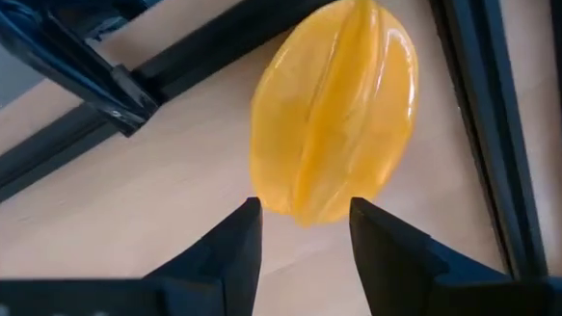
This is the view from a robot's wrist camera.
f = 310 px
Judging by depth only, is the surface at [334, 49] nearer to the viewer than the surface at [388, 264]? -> No.
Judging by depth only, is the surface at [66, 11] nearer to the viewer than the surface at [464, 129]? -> Yes.
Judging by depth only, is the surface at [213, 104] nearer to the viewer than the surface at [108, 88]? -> No.
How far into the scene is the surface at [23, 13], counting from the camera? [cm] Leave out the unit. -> 11.8
